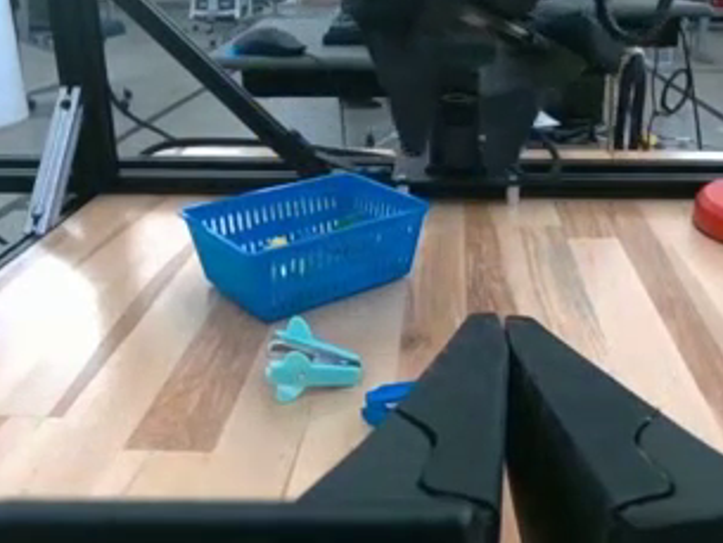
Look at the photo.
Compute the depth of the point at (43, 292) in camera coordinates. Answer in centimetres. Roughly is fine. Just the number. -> 58
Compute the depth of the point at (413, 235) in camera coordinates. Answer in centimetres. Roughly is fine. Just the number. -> 56
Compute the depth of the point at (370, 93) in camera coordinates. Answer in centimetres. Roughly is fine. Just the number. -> 115
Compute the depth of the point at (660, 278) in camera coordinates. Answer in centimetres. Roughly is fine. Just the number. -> 56
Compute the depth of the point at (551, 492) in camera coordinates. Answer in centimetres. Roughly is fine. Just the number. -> 8
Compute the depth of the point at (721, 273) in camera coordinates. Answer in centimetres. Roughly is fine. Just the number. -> 57
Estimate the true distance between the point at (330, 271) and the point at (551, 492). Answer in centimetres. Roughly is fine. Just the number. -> 46
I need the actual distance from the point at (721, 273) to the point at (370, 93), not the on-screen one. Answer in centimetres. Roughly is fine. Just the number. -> 70
